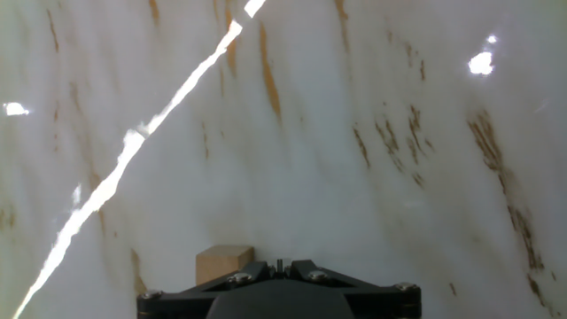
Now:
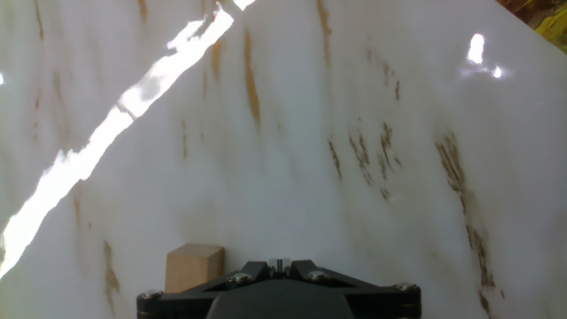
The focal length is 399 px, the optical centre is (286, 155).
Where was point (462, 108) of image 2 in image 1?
[493, 83]
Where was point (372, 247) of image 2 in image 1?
[408, 236]
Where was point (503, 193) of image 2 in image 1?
[545, 169]
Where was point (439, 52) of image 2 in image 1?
[463, 28]
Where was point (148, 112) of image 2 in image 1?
[168, 117]
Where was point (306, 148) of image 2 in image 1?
[330, 138]
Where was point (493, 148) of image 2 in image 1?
[529, 122]
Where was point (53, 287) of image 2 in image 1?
[83, 300]
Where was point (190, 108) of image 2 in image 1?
[209, 108]
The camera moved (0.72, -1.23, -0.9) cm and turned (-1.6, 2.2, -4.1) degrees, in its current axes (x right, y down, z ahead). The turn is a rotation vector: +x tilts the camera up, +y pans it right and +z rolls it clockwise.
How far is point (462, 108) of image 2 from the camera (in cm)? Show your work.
Same point in image 1: (493, 83)
Lens distortion: small
With the camera's turn undone = (493, 83) rotated by (1.6, -2.2, 4.1) degrees = (480, 87)
Shift in y = 87 - 108 = -21 px
Pixels from centre = 87 - 155 = -68 px
Depth = (focal length * move down - pixels from centre * move ahead) / shift = (399 * (-1.23) - (-68) * (-0.9)) / (-21) = (-490.77 - 61.2) / (-21) = -551.97 / (-21) = 26.3 cm
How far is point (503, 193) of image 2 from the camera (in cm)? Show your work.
Same point in image 1: (545, 169)
Lens distortion: small
With the camera's turn undone = (545, 169) rotated by (1.6, -2.2, 4.1) degrees = (522, 175)
Shift in x = 522 - 503 = 19 px
Pixels from centre = 522 - 286 = 236 px
Depth = (focal length * move right - pixels from centre * move ahead) / shift = (399 * 0.72 - 236 * (-0.9)) / 19 = (287.28 - (-212.4)) / 19 = 499.68 / 19 = 26.3 cm
